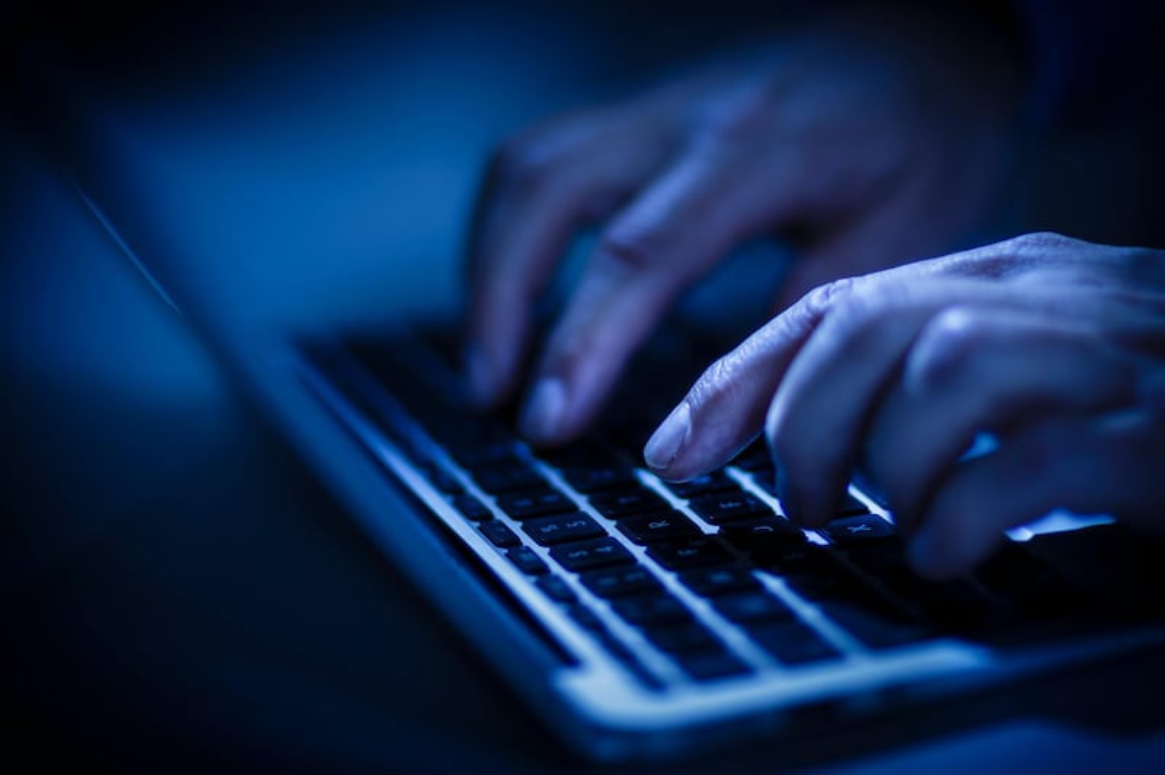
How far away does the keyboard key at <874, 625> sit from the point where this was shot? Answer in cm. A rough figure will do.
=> 38
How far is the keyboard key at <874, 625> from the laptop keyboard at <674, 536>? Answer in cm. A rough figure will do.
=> 6
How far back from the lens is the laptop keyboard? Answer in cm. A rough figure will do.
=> 42
